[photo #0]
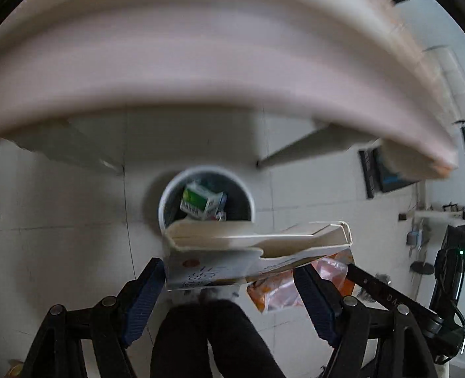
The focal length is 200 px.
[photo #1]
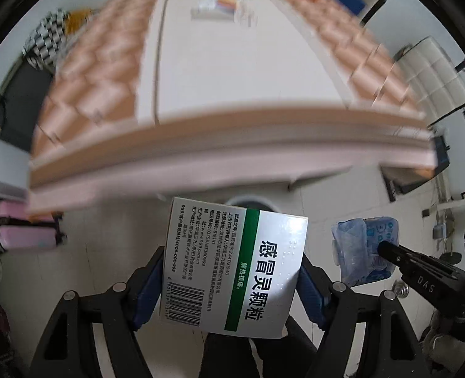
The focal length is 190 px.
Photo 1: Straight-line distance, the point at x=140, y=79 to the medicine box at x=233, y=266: 8.6 inches.
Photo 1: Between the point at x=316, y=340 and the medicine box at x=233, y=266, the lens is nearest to the medicine box at x=233, y=266.
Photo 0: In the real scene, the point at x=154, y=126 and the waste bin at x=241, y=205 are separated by 19.3 inches, point to point.
